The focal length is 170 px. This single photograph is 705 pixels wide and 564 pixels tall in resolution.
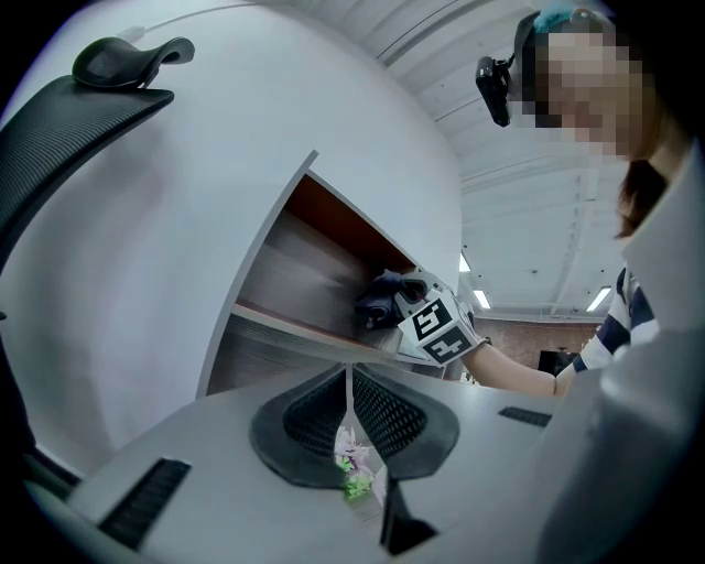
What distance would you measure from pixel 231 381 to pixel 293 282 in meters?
0.237

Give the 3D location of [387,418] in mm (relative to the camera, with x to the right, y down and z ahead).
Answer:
(19, 69, 69)

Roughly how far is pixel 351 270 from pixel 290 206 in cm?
21.4

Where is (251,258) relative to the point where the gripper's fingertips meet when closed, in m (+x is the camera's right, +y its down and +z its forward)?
(-0.124, -0.081, 0.068)

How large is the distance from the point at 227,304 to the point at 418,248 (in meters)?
0.643

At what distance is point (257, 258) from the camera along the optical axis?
296 mm

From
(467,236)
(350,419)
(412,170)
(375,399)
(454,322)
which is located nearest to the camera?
(375,399)

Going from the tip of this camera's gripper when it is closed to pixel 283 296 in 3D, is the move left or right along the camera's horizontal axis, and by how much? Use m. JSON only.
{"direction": "left", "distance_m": 0.144}

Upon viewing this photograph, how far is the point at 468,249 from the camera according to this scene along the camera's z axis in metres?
2.417

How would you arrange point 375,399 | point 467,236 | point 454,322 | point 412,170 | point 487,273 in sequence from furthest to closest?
point 487,273, point 467,236, point 412,170, point 454,322, point 375,399

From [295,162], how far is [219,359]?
461 mm

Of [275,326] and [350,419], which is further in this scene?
[350,419]

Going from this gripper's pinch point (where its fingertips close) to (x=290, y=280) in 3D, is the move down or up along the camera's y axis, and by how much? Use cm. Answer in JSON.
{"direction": "up", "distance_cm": 5.7}

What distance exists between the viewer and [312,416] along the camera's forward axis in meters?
0.069

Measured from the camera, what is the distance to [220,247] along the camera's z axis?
0.261m

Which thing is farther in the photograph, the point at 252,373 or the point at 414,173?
the point at 414,173

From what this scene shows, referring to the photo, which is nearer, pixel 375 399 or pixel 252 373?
pixel 375 399

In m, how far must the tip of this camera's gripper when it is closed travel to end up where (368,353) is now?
0.193

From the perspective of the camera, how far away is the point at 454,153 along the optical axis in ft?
3.835

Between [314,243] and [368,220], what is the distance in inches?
5.67

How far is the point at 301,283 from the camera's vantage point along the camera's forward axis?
35.1 centimetres

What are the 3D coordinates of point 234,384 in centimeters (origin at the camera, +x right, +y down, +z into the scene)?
(-22.5, 20.1, 25.4)

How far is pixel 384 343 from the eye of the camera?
0.357 m

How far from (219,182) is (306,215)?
195 mm

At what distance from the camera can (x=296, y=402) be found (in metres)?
0.061

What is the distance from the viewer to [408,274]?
1.109 ft

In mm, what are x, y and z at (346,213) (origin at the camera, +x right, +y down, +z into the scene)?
(-7, -122, 281)
